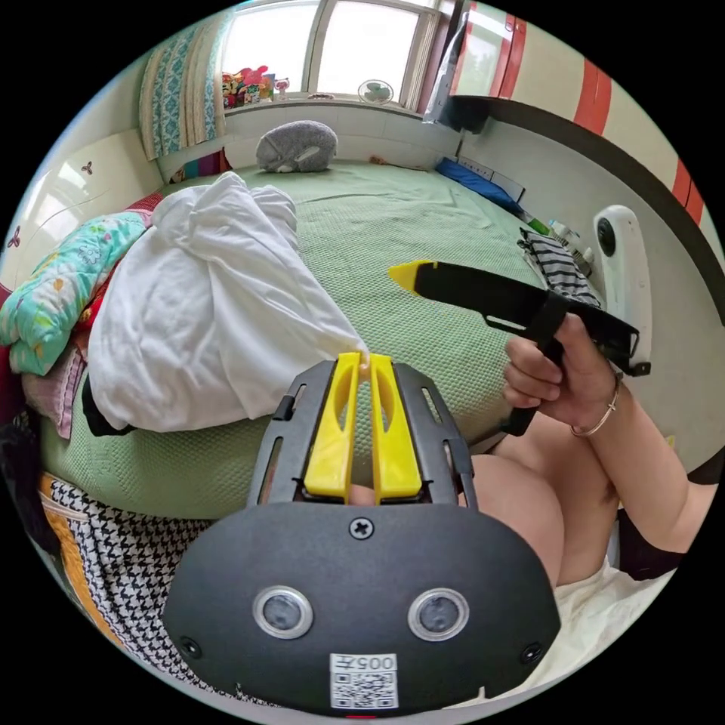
Prompt: Which is more close to camera, the surface at (x=468, y=378) or the surface at (x=207, y=350)?
Options: the surface at (x=207, y=350) | the surface at (x=468, y=378)
Response: the surface at (x=207, y=350)

Prompt: Between the surface at (x=340, y=187) and the surface at (x=464, y=326), which is nearer the lens?
Options: the surface at (x=464, y=326) | the surface at (x=340, y=187)
Response: the surface at (x=464, y=326)

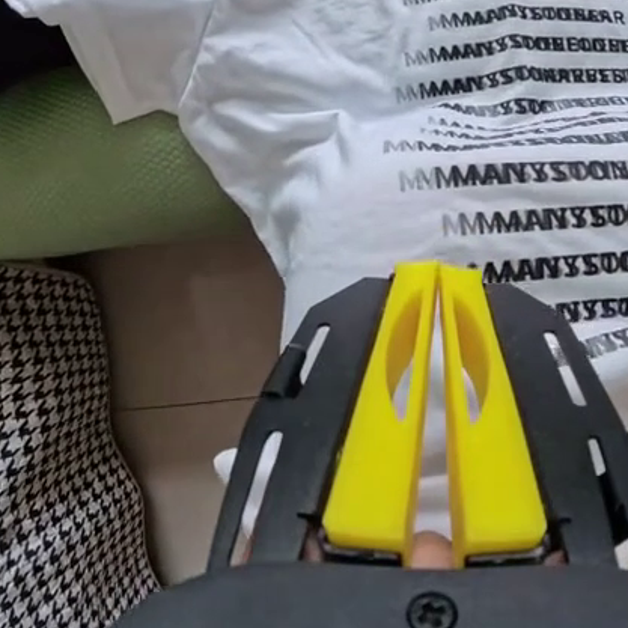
Prompt: Which is more close to camera, the surface at (x=610, y=47) or the surface at (x=488, y=515)?
Options: the surface at (x=610, y=47) | the surface at (x=488, y=515)
Response: the surface at (x=488, y=515)

Prompt: Between the surface at (x=565, y=237) and the surface at (x=80, y=445), which is nearer the lens?
Options: the surface at (x=80, y=445) | the surface at (x=565, y=237)
Response: the surface at (x=565, y=237)

